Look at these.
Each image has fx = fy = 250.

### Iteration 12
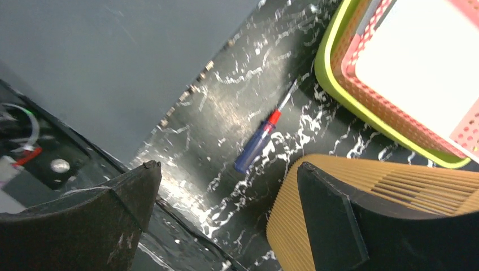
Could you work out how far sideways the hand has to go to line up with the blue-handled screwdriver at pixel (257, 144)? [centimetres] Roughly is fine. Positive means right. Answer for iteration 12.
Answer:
4

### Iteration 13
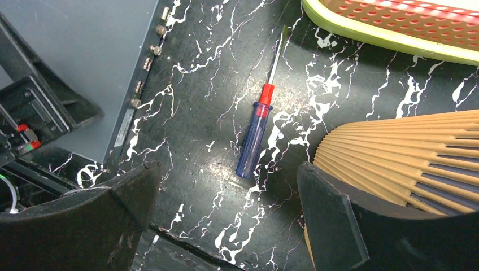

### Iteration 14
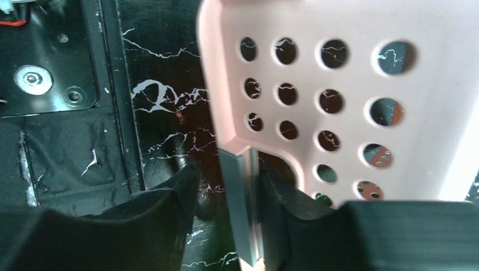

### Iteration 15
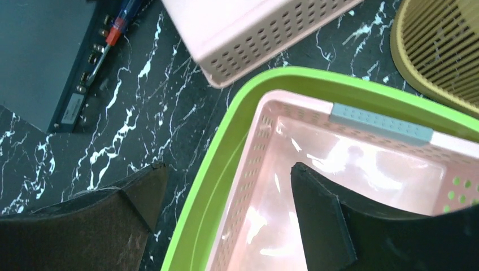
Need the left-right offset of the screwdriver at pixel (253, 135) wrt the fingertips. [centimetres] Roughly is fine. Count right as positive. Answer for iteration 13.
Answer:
3
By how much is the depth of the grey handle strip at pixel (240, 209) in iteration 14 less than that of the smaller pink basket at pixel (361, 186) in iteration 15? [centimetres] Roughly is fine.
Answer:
15
